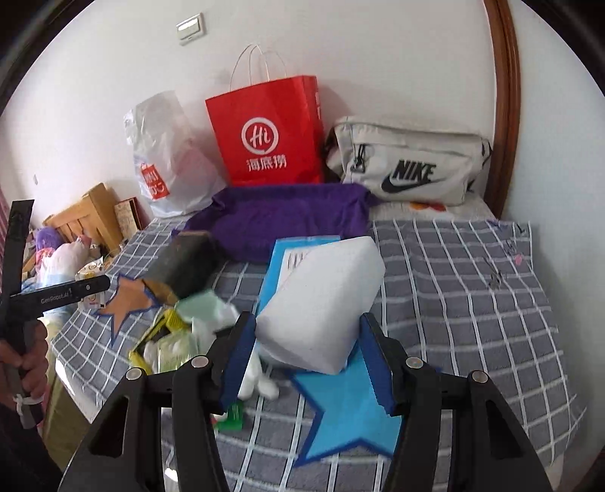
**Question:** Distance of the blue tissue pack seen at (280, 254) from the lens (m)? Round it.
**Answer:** 0.29 m from the camera.

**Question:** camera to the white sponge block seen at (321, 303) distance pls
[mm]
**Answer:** I'd estimate 112 mm.

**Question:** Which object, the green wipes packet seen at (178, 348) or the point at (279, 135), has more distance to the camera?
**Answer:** That's the point at (279, 135).

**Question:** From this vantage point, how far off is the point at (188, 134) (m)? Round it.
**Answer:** 0.46 m from the camera.

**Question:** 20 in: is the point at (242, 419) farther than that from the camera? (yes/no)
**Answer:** no

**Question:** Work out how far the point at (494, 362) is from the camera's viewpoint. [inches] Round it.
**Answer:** About 7 in.

